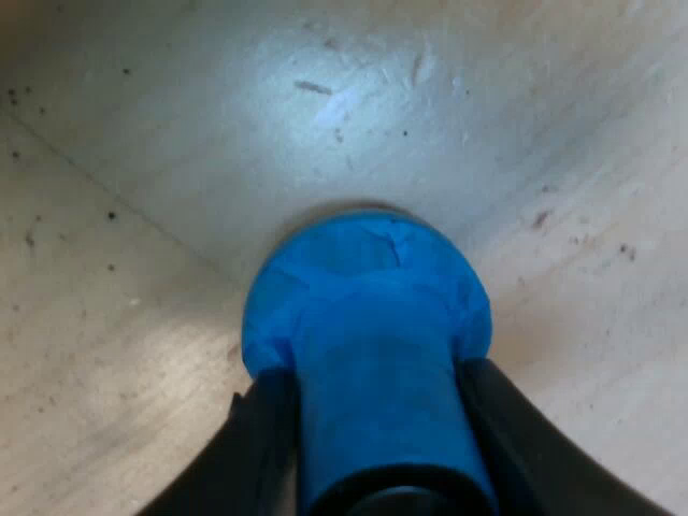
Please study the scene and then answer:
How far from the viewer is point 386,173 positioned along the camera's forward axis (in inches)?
5.28

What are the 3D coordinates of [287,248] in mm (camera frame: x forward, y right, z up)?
(124, -12, 5)

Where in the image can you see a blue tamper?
(366, 312)

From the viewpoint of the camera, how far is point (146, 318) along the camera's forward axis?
134 mm

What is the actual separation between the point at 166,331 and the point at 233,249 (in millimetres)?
22

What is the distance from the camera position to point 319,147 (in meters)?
0.130

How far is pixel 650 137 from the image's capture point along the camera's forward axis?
14.3cm

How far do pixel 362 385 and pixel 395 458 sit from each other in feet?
0.049

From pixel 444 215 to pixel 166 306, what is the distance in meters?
0.061

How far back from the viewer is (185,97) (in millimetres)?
122

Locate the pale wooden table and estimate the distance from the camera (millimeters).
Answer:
(129, 321), 134 millimeters

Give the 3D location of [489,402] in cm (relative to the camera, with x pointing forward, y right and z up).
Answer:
(10.0, 2.1, -2.0)

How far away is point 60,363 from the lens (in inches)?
5.26

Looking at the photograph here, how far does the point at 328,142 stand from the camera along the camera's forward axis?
0.425 feet

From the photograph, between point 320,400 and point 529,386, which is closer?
point 320,400

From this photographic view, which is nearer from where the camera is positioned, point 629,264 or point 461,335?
point 461,335

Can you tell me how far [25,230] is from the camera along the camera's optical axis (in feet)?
0.406

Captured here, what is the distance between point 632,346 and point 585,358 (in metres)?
0.012

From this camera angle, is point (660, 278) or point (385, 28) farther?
point (660, 278)
